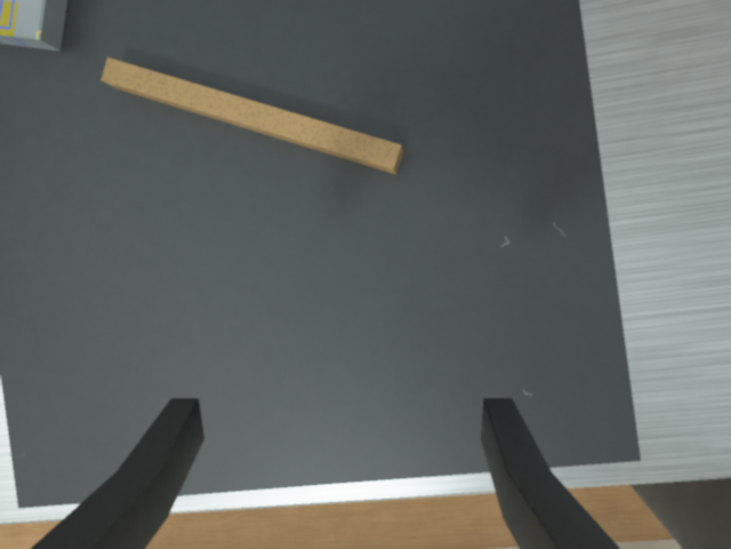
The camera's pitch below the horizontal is 81°.
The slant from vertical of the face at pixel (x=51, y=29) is 0°.
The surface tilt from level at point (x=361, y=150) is 0°.
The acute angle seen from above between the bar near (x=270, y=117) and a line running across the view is 18°.
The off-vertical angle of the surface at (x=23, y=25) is 90°.
